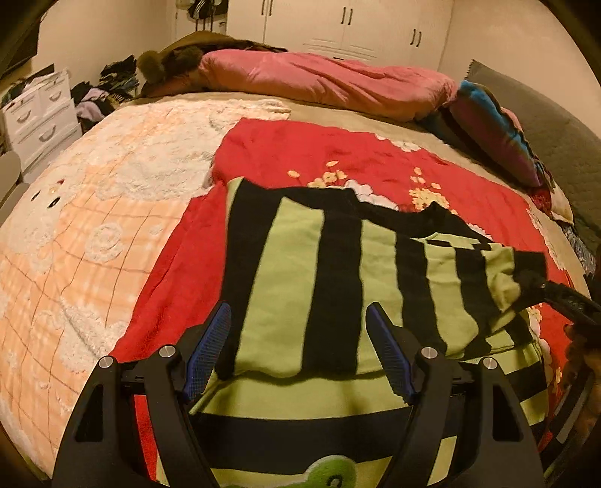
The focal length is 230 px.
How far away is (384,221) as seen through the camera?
0.271 meters

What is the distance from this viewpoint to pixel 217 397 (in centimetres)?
12.4

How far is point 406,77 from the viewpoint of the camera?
1.882 ft

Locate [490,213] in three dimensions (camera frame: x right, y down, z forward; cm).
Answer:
(39.6, -7.0, 35.2)

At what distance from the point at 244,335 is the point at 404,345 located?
0.343 feet

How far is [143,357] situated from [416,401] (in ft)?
0.584

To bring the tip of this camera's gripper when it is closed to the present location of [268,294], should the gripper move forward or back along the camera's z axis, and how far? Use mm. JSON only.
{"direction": "forward", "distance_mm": 33}

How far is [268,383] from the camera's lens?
0.138 m

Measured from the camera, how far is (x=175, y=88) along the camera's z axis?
645 millimetres

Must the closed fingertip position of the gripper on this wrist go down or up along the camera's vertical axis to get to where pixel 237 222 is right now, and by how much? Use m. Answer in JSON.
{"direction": "up", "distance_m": 0.056}

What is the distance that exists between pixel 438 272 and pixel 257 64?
0.820 meters

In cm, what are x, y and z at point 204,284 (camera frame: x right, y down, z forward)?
(-8.2, 3.2, 18.7)

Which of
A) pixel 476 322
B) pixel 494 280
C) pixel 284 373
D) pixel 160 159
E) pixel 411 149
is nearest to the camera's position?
pixel 284 373

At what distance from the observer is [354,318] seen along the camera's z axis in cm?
16.9

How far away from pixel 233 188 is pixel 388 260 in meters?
0.170

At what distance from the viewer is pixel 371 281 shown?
0.199 m

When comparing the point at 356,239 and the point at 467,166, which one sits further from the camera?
the point at 467,166

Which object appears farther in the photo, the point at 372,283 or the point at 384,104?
the point at 384,104

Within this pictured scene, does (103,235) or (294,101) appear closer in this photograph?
(103,235)

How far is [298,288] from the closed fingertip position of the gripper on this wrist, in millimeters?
42

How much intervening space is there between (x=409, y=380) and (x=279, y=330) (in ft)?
0.340

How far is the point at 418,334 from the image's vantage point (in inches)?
6.50

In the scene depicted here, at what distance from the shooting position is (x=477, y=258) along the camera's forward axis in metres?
0.221

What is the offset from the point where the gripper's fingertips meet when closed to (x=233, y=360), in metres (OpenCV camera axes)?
(-0.042, 0.040, 0.004)

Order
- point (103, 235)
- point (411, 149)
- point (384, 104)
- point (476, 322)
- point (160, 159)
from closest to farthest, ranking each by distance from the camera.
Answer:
1. point (476, 322)
2. point (103, 235)
3. point (160, 159)
4. point (411, 149)
5. point (384, 104)

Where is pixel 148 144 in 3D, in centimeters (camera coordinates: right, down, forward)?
(-30.5, -20.9, 36.3)

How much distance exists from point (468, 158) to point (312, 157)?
0.626 meters
